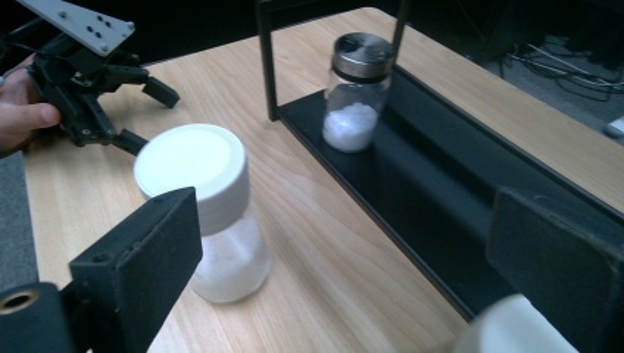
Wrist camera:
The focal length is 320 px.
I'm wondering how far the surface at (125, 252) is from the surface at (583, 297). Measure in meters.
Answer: about 0.090 meters
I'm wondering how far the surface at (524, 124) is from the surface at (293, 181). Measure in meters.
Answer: about 0.318 meters
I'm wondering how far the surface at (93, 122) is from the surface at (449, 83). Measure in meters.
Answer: about 0.459 meters
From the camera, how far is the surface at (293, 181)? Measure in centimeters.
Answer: about 34.2 centimeters
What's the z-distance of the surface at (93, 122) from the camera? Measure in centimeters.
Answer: about 31.2 centimeters
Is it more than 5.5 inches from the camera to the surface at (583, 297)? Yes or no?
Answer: no
